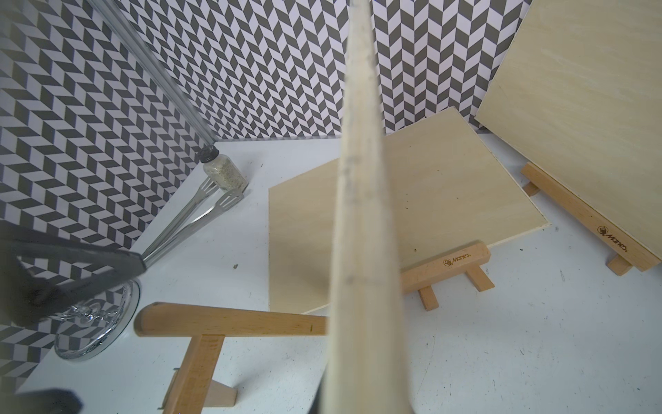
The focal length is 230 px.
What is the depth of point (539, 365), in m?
0.28
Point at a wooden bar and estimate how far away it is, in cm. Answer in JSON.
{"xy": [162, 319], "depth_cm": 15.0}
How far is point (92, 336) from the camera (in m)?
0.42
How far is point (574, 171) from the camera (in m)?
0.34
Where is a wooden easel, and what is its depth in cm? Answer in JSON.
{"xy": [589, 217], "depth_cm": 32.7}
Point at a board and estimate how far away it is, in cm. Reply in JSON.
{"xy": [571, 104], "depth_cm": 32.6}
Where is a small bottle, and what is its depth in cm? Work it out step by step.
Location: (219, 167)
Opposite edges: (211, 178), (232, 162)
Size in the image = √((232 − 211)² + (178 − 162)²) = 26 px
Physical size ≈ 6.2 cm
Distance = focal length × physical size / size in the image = 230 × 6.2 / 26 = 54.8 cm
